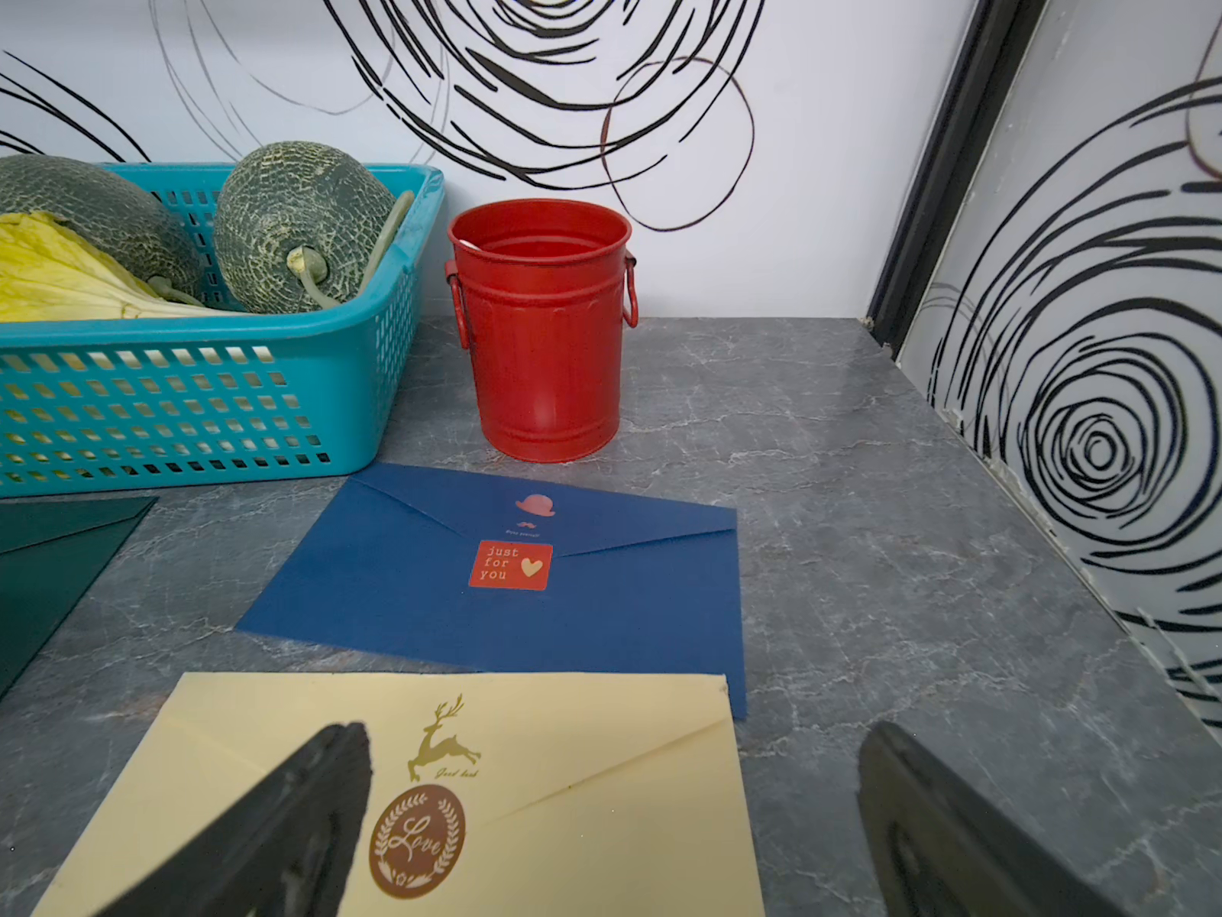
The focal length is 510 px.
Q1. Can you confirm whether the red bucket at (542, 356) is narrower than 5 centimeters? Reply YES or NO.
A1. NO

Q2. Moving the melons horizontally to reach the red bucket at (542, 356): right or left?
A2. right

